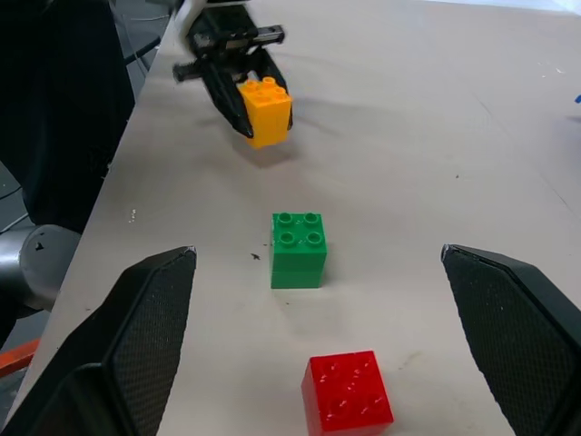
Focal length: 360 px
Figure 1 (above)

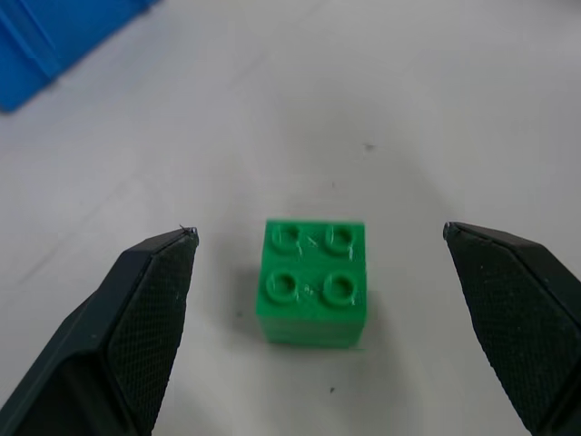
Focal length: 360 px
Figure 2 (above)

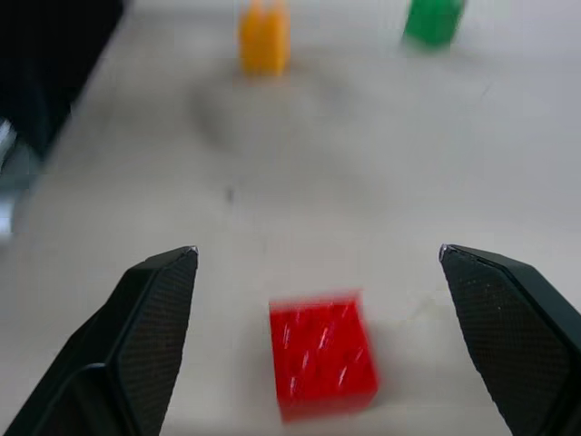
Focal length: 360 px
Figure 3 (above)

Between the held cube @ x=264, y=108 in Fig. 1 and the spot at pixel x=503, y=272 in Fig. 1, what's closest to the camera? In the comparison between the held cube @ x=264, y=108 in Fig. 1 and the spot at pixel x=503, y=272 in Fig. 1, the closer to the camera is the spot at pixel x=503, y=272 in Fig. 1.
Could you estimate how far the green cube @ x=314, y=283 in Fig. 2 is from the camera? Relative to the camera, the green cube @ x=314, y=283 in Fig. 2 sits at a depth of 4.4 in.
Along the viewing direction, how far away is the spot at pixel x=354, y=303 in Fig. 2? The spot at pixel x=354, y=303 in Fig. 2 is at a depth of 4.3 in.
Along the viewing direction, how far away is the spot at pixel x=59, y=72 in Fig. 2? The camera's distance to the spot at pixel x=59, y=72 in Fig. 2 comes out to 8.7 in.
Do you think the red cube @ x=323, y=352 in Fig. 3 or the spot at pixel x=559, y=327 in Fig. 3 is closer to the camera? Looking at the red cube @ x=323, y=352 in Fig. 3 and the spot at pixel x=559, y=327 in Fig. 3, what sits nearer the lens is the spot at pixel x=559, y=327 in Fig. 3.
